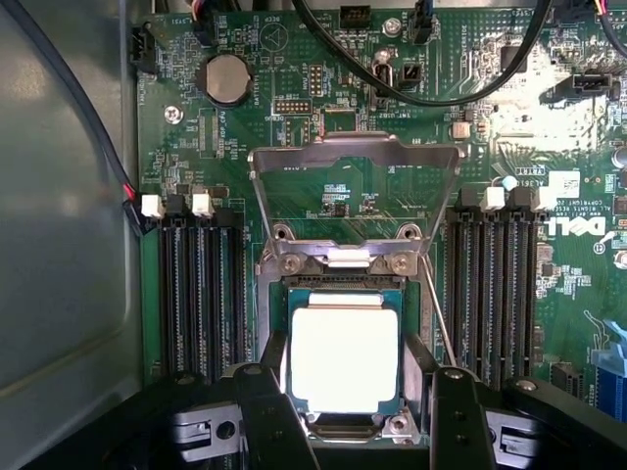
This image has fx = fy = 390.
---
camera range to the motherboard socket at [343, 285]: 16.5 cm.
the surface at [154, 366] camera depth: 17.6 cm.
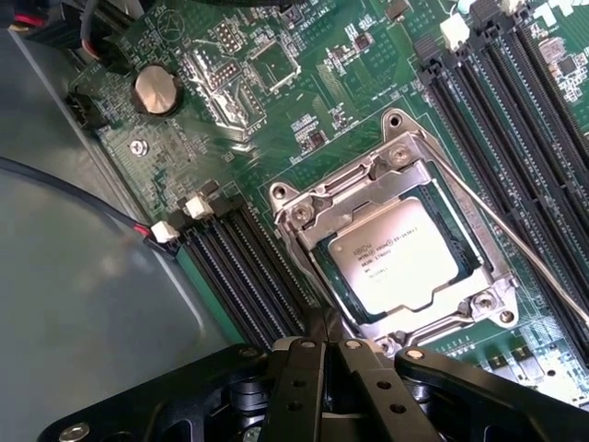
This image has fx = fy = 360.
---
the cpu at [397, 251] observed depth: 15.0 cm.
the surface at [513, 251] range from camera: 14.7 cm.
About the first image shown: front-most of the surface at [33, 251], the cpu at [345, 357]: The surface at [33, 251].
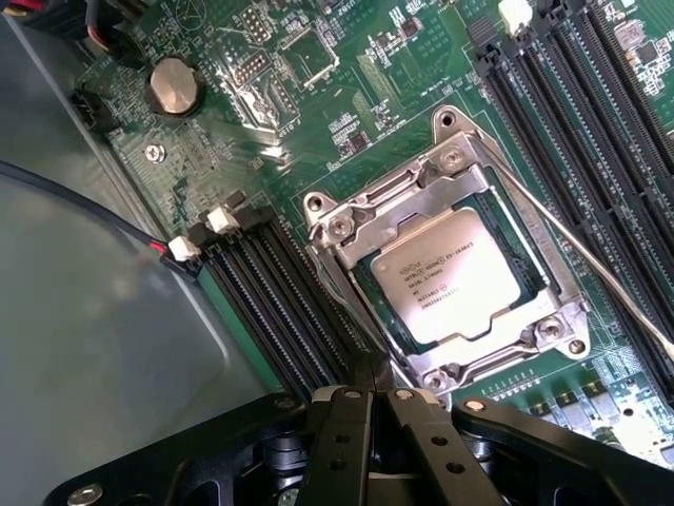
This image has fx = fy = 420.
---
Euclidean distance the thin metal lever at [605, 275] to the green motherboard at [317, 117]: 11.7 cm.
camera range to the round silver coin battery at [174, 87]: 15.8 cm.
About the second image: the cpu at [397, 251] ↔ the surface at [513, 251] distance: 4.7 cm.
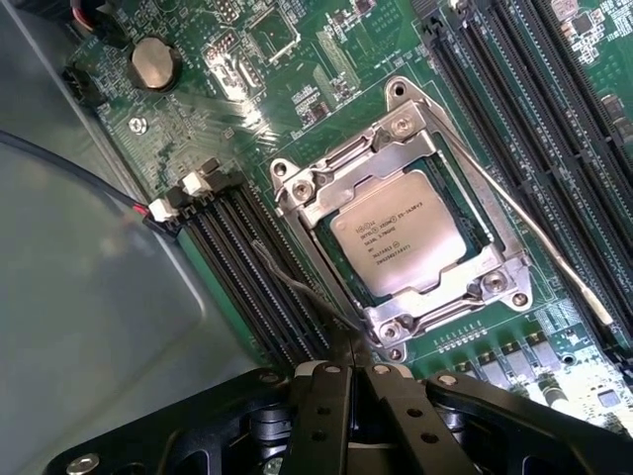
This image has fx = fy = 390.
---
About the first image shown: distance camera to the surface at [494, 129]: 16.6 cm.
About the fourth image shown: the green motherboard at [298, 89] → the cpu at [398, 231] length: 7.0 cm.
